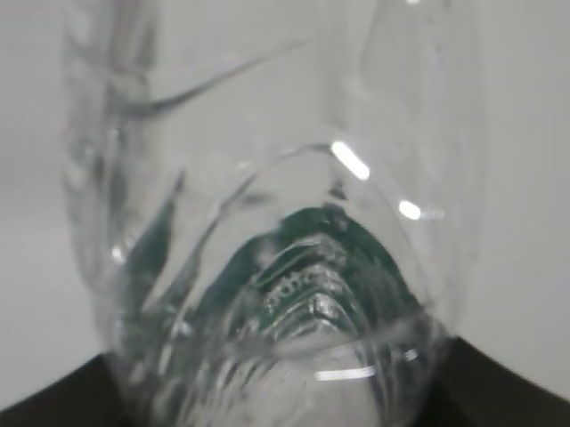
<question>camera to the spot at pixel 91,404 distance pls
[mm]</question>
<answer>63 mm or so.</answer>
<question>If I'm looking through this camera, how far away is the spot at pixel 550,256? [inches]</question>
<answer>Maybe 13.6 in.</answer>
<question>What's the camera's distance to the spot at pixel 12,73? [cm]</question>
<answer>Approximately 23.5 cm.</answer>
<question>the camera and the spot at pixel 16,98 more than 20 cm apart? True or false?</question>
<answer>true</answer>
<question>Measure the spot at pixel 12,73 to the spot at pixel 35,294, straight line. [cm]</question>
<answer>Close to 14.8 cm.</answer>
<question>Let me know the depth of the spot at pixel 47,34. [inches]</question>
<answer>It's 9.6 in away.</answer>
